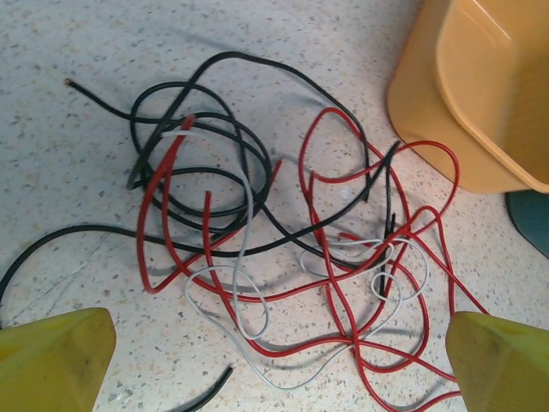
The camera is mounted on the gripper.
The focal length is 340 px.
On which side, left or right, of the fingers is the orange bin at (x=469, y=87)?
right
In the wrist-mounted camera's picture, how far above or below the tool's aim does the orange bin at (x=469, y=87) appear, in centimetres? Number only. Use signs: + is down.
-2.6
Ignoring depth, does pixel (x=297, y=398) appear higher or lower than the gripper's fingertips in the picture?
lower
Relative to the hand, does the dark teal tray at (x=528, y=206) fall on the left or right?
right
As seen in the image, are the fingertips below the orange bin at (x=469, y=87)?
yes
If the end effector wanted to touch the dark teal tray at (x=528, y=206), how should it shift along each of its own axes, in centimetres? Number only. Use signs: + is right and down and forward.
[23.0, 6.7, 20.9]
